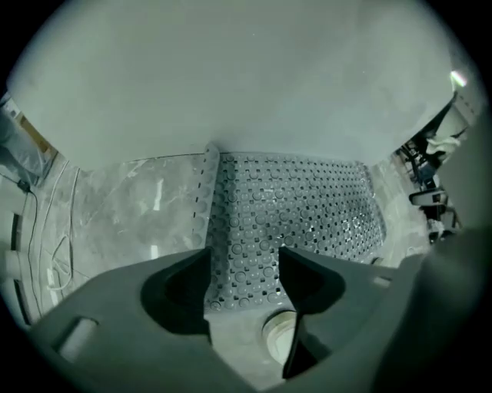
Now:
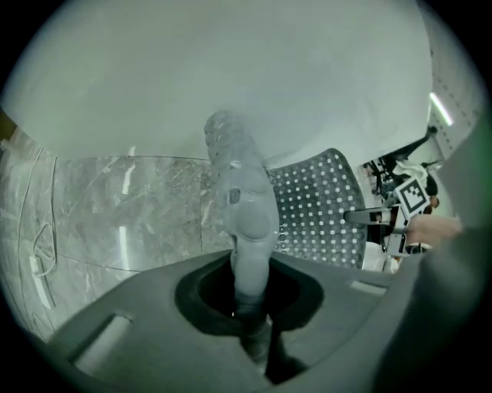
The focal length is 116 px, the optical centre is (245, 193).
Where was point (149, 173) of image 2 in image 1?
[184, 173]
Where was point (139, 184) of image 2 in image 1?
[172, 186]
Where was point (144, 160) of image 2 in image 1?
[177, 160]
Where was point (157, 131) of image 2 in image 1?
[196, 114]
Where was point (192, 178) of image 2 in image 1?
[239, 174]
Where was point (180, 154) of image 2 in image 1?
[221, 148]
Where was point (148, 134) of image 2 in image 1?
[184, 120]
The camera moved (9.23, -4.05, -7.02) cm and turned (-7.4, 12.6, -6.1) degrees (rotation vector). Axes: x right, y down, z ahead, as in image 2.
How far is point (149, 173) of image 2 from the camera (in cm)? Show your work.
Match in image 1: (184, 173)
Lens distortion: too large to triangulate
Estimated depth ≈ 28.9 cm
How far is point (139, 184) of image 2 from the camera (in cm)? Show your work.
Match in image 1: (172, 186)
Lens distortion: too large to triangulate
Estimated depth ≈ 27.2 cm
